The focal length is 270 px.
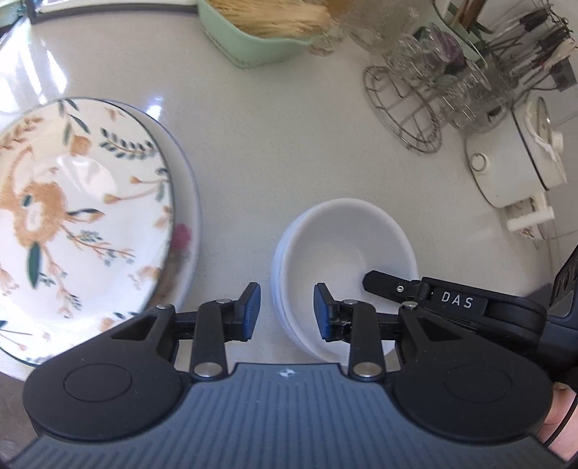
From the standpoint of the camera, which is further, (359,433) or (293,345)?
(293,345)

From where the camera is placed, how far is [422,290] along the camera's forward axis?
0.155 meters

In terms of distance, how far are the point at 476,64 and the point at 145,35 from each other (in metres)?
0.559

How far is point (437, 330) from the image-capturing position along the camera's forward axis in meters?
0.079

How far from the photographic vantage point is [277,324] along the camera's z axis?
21.0 cm

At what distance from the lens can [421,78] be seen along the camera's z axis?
1.099 feet

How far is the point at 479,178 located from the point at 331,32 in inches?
14.25

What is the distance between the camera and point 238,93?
10.00 inches

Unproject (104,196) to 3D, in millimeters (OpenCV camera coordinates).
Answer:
(-126, -21, 153)

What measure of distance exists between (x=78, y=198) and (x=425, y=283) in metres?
0.239

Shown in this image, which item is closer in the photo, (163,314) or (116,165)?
(163,314)

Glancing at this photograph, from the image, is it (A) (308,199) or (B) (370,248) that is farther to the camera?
(A) (308,199)

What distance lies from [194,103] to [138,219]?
13.7 cm

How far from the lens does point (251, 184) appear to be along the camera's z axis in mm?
233

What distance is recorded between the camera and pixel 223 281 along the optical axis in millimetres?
202

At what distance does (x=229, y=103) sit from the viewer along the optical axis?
0.246 m

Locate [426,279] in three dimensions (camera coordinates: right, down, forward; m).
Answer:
(0.088, 0.034, 0.156)
